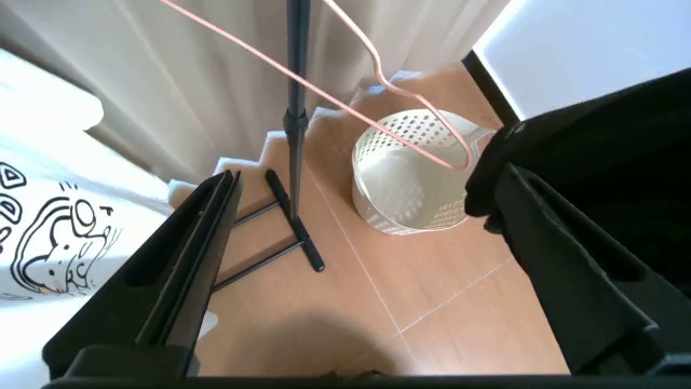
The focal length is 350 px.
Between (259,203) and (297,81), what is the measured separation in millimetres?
916

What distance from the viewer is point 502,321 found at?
4.139 ft

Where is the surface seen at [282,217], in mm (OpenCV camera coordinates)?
(-205, 82, 1247)

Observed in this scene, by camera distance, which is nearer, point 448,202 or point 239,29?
point 239,29

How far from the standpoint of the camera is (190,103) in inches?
33.91

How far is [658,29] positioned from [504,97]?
1.849 ft

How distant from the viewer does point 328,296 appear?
1.203 metres

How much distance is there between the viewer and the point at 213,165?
3.971 feet

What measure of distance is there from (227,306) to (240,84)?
70.6 cm

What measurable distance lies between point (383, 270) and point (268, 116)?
0.659m

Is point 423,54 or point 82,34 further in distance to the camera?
point 423,54

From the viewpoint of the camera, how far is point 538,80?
4.106ft

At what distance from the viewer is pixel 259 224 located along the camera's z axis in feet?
4.033

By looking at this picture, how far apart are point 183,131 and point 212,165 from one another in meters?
0.300

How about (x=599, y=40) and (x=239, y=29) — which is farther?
(x=599, y=40)

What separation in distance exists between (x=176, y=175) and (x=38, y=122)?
0.698m

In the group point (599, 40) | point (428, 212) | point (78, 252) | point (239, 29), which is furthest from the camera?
point (428, 212)

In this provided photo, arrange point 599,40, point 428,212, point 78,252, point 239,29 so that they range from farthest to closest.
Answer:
point 428,212
point 599,40
point 239,29
point 78,252

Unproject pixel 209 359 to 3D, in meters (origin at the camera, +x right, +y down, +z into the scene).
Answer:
(-0.409, 0.518, 1.102)

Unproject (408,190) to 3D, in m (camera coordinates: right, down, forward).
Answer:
(0.258, -0.014, 1.336)

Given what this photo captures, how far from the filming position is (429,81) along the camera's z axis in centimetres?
151.6

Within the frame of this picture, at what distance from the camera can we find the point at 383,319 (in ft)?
3.962

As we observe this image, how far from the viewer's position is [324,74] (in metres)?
1.064
